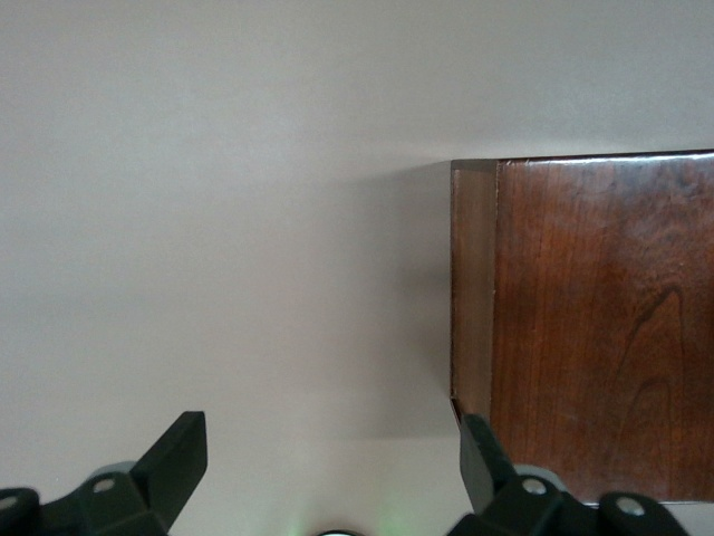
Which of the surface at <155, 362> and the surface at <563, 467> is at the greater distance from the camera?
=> The surface at <155, 362>.
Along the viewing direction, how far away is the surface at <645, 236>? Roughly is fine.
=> 37 cm.
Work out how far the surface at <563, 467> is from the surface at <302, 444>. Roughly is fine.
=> 39 cm.
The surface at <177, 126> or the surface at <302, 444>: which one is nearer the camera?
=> The surface at <177, 126>.
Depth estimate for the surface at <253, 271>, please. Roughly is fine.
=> 61 cm.
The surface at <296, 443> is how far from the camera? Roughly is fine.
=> 67 cm.
